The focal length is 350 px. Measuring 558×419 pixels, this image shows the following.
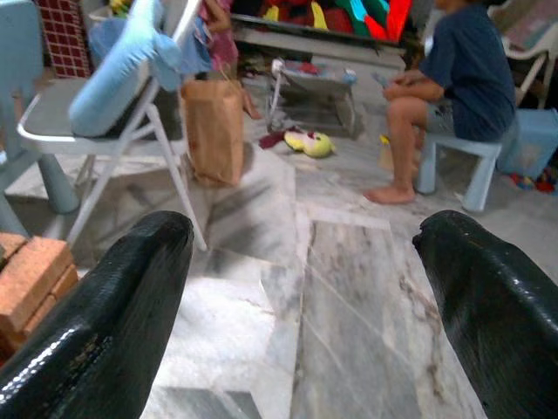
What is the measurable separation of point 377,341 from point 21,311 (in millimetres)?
837

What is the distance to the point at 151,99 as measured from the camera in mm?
762

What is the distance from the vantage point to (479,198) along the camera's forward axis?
56.49 inches

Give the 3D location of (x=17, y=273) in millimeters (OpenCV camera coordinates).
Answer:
(-560, 145, 743)

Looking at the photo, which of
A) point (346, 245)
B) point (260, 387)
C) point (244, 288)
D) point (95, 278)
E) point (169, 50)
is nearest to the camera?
point (95, 278)

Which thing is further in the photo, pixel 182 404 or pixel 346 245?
pixel 346 245

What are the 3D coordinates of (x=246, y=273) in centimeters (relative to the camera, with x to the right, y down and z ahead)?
(-10.2, 20.6, 106.3)

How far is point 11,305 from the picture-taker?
68.6 cm

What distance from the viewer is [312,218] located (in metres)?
1.299

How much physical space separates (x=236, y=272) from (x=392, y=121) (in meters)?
0.835

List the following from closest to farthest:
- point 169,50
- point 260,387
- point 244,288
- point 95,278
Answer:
point 95,278
point 169,50
point 260,387
point 244,288

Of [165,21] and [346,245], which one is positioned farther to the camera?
[346,245]

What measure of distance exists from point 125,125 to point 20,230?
16.55 inches

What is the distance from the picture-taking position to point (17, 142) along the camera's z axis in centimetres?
90.3

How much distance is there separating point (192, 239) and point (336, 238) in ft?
3.787

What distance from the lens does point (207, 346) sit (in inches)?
34.48

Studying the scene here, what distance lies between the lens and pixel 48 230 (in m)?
1.080

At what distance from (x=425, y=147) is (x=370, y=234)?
1.591 ft

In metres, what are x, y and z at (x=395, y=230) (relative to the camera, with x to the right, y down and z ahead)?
(0.433, 0.092, 1.320)

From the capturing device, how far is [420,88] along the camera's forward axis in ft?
4.351

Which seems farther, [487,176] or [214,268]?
[487,176]

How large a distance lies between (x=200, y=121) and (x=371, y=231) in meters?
0.731

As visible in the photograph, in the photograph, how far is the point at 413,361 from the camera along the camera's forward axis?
925 millimetres
